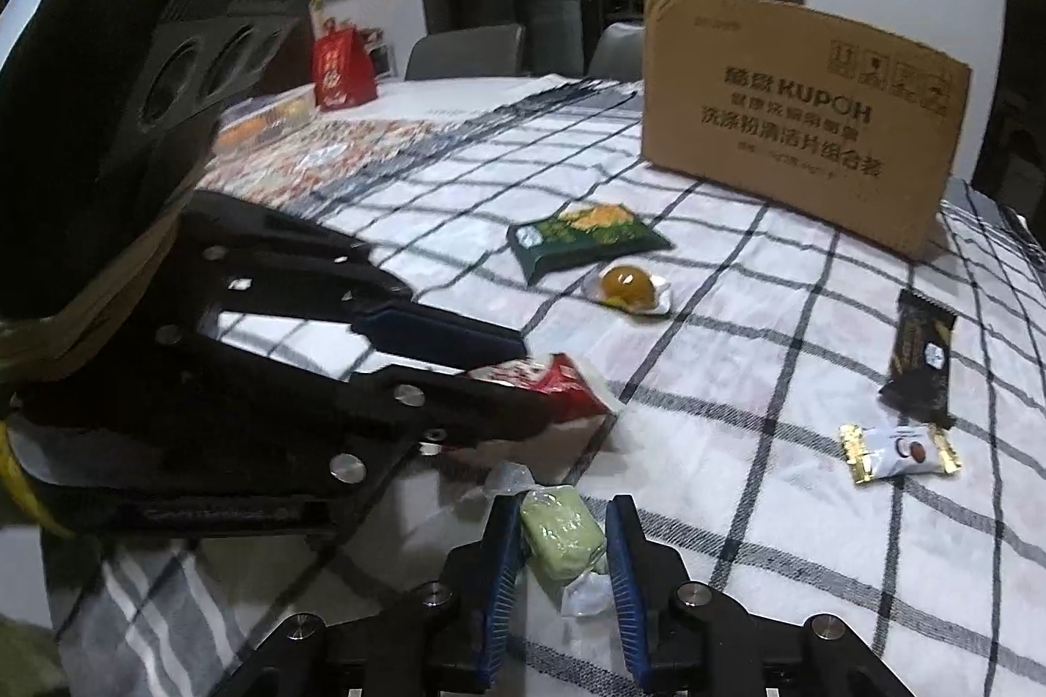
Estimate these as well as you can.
Across the image, toward the pale green snack, which way does the box at pixel (834, 118) need to go? Left or right?
left

left or right: which way does the red bag at pixel (341, 65) go to reach the pale green snack?
right

Is the red bag at pixel (341, 65) located up or down from the dark snack bar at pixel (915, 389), as seen in the picture?
up

Looking at this image, is the pale green snack too wide for a gripper whose fingers open to 0.044m? Reply YES or NO.
NO

